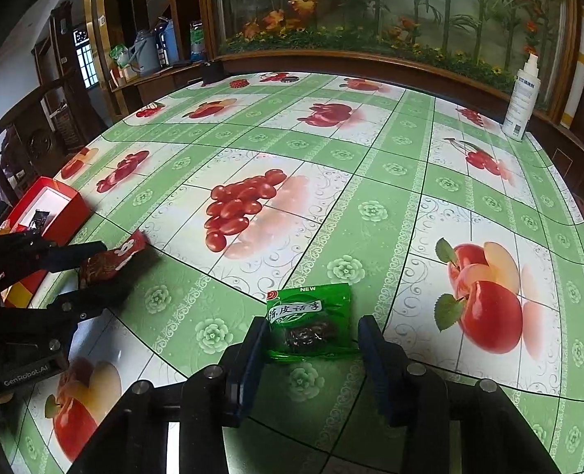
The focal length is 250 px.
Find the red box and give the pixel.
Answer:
[49,205]

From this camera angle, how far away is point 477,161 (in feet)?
0.749

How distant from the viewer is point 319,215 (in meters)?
0.178

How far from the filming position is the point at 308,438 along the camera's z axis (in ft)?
0.284

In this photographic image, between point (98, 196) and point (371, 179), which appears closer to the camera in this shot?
point (371, 179)

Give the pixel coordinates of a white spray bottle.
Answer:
[521, 99]

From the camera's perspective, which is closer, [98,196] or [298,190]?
[298,190]

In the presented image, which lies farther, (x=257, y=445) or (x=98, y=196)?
(x=98, y=196)

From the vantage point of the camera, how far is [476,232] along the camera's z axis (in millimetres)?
158

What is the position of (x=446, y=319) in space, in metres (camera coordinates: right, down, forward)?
(0.087, 0.045, 0.117)

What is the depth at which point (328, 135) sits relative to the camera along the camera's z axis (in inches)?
10.38

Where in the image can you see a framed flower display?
(388, 17)

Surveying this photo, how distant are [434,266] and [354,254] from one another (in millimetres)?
53

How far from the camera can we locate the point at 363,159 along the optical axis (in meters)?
0.227

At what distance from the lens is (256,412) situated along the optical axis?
3.81 inches

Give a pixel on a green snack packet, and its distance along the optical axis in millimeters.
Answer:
(312, 320), 110 millimeters

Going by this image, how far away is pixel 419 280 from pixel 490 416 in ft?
0.329

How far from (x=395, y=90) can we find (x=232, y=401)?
1.695ft

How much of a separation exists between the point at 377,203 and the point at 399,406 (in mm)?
150

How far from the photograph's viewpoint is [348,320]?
117 mm

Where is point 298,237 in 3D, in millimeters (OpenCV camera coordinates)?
(4, 0, 166)
